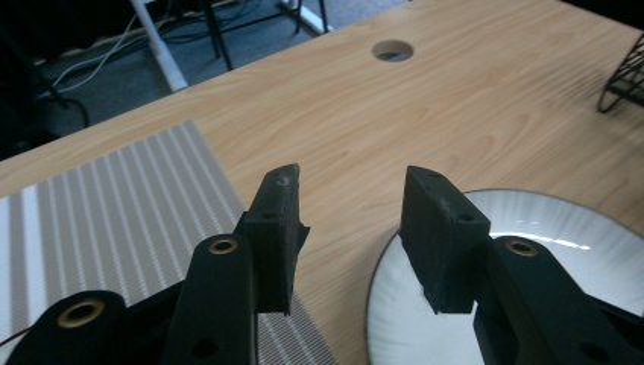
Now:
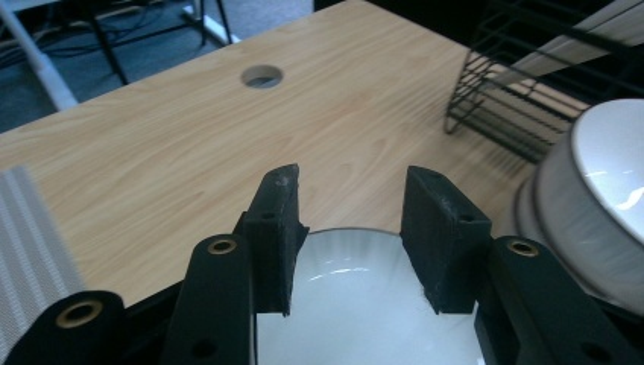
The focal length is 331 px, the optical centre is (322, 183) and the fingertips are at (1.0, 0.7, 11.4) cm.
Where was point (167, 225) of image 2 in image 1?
[319, 178]
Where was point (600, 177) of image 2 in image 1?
out of view
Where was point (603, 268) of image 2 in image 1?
out of view
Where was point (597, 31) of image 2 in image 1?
out of view
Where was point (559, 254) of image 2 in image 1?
out of view
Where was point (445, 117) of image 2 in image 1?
[600, 95]
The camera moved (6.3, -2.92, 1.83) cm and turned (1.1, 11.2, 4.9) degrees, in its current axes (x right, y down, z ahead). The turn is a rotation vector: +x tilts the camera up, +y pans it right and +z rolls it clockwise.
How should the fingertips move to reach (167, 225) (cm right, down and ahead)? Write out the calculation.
Same point in image 1: (319, 178)
Lens distortion: small
With the camera's turn undone = (319, 178) rotated by (-1.1, -11.2, -4.9) degrees = (253, 187)
Disparity in x = 253 − 167 = 86 px
Pixels from centre = 253 − 322 = -69 px
Depth = (focal length × move right − pixels from centre × move ahead) / disparity = (331 × 6.3 − (-69) × 1.83) / 86 = (2085.3 − (-126.27)) / 86 = 2211.57 / 86 = 25.7 cm
Right of the camera = (x − centre x) × depth / focal length = (167 − 322) × 25.7 / 331 = -12.0 cm
Down from the camera = (y − centre y) × depth / focal length = (225 − 183) × 25.7 / 331 = 3.3 cm
Offset = (right, down, depth) − fingertips = (-12.0, 3.3, 25.7) − (1.0, 0.7, 11.4) = (-13.0, 2.6, 14.3) cm
Between the fingers? no
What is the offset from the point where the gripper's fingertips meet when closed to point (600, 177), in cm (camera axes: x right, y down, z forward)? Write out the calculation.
Same point in image 1: out of view, so can't triangulate
Depth by eye ≈ 13.8 cm
Right of the camera ≈ 11.8 cm
Down from the camera ≈ -0.3 cm
Offset = (right, down, depth) − fingertips = (11.8, -0.3, 13.8) − (1.0, 0.7, 11.4) = (10.8, -1.0, 2.4) cm
Between the fingers? no
